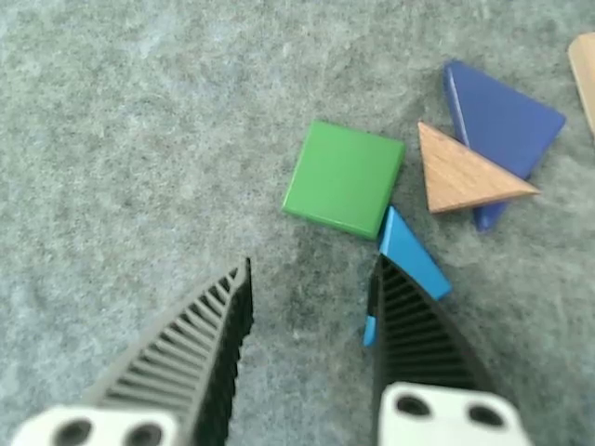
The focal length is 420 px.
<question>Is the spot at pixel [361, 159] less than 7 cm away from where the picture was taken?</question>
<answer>No.</answer>
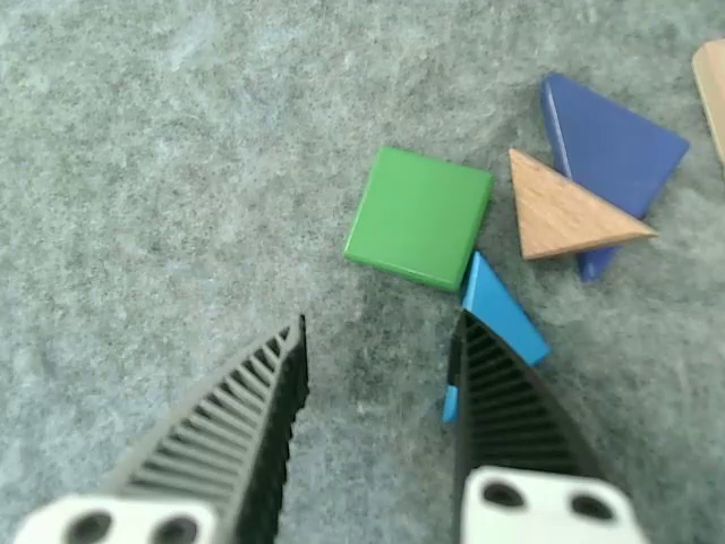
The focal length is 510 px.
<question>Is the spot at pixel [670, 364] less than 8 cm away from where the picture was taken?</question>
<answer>No.</answer>
